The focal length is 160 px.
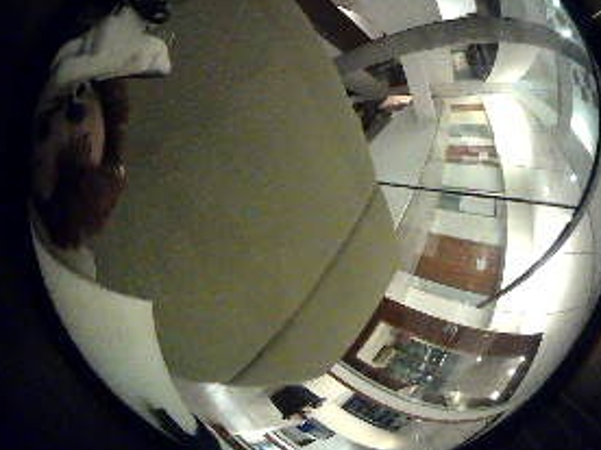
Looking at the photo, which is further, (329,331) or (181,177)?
(329,331)

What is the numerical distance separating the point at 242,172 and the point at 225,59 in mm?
159

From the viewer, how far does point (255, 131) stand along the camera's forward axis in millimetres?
200

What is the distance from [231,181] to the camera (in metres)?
0.206

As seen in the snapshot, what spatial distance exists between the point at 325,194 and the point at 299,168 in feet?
0.271

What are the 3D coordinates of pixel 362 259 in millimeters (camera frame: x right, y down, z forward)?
(187, 114, 493)

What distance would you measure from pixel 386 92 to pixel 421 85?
2.269 metres

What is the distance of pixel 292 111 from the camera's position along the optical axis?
0.719 feet

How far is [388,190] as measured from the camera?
2421mm

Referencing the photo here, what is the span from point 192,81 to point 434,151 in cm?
403.9

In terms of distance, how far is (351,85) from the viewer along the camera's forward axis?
408.2cm

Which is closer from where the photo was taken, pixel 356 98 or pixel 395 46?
pixel 395 46

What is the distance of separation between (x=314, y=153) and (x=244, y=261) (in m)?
0.215

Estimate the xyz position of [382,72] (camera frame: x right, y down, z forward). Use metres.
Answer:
(2.833, -5.276, 3.693)

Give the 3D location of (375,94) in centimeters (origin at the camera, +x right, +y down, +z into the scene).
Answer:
(273.3, -472.1, 437.9)

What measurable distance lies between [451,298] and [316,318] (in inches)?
49.26

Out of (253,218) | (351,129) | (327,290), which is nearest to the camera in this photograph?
(253,218)

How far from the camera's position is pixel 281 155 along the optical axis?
23.6cm

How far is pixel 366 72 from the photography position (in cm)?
357.0

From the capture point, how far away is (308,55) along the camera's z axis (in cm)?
19.0

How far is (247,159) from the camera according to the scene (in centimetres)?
20.8

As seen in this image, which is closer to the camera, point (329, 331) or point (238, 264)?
point (238, 264)

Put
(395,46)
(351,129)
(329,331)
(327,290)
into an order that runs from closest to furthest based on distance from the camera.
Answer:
1. (351,129)
2. (327,290)
3. (329,331)
4. (395,46)
